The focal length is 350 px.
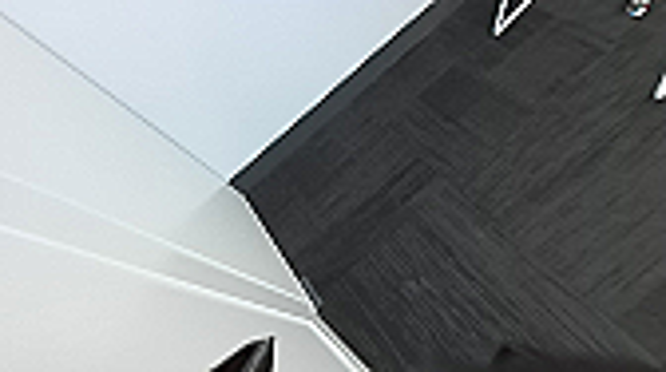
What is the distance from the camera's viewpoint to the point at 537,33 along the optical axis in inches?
44.29

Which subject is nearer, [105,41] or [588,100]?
[105,41]

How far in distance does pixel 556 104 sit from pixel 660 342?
63.7 centimetres

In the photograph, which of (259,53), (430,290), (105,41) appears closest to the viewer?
(105,41)

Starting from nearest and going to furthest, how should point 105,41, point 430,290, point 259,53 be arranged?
point 105,41
point 430,290
point 259,53

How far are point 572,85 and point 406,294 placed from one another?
2.571 feet

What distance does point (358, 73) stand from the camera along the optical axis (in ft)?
4.242

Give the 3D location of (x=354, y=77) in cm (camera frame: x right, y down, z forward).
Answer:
(11.7, -42.0, 129.6)

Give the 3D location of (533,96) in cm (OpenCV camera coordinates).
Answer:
(63.4, -27.9, 104.2)

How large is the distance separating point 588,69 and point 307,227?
3.210 feet

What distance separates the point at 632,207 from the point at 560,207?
0.143 m

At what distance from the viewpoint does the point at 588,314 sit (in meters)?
0.763

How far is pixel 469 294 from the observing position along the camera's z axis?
0.883 m

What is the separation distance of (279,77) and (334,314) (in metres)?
0.793

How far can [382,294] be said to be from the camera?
97.0 centimetres

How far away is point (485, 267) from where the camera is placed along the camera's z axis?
896 mm

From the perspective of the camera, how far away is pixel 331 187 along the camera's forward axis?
120.1 centimetres

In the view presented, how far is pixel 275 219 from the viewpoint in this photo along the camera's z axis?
4.105 ft

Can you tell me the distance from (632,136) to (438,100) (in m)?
0.524

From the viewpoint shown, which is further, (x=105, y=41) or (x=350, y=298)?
(x=350, y=298)

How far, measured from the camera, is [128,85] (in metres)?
0.853

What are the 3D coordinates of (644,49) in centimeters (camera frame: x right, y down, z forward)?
(90.7, -39.6, 97.0)

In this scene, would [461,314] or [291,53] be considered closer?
[461,314]
